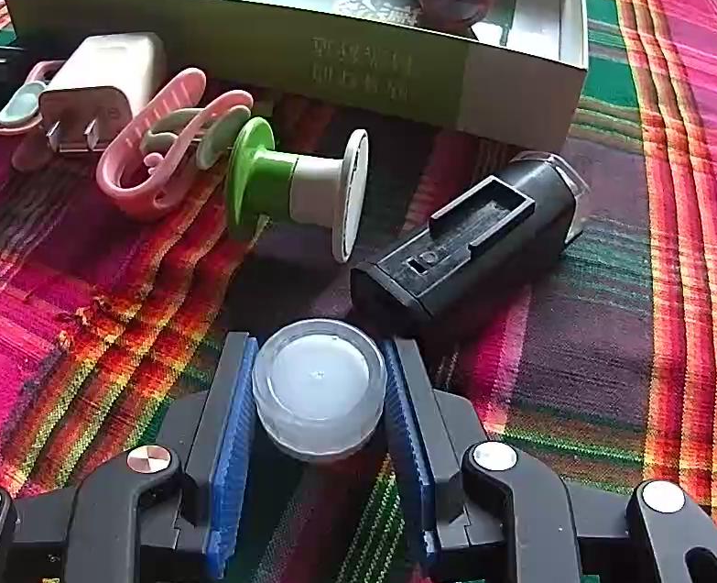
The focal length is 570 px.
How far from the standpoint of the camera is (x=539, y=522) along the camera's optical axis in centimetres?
7.0

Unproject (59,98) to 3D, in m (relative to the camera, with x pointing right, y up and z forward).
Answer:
(-0.091, 0.057, 0.147)

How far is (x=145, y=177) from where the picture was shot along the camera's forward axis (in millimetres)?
151

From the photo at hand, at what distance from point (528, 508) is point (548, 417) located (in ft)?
0.187

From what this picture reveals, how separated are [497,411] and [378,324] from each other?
3.5 cm

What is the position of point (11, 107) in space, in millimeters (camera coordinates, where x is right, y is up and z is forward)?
(-115, 58, 154)

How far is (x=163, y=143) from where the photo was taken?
0.150m

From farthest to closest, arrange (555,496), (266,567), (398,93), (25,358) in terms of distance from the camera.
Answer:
(398,93) → (25,358) → (266,567) → (555,496)

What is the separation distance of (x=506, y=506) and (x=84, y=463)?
92mm

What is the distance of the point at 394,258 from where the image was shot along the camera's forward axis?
129 mm

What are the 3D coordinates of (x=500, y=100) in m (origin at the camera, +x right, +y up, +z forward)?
(0.046, 0.059, 0.168)

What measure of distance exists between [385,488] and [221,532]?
0.160 feet

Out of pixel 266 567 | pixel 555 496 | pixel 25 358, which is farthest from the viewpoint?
pixel 25 358

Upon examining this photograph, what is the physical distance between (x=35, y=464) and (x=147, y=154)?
0.091 meters

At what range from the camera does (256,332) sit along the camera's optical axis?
137 mm

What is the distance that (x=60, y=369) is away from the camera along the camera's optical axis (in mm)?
127

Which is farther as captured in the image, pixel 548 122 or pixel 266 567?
pixel 548 122

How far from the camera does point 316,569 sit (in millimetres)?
105

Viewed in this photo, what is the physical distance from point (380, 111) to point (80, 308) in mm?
117

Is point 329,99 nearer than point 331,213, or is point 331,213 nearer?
point 331,213

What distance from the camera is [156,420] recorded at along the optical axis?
122 mm

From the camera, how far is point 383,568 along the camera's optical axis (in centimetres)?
10.6
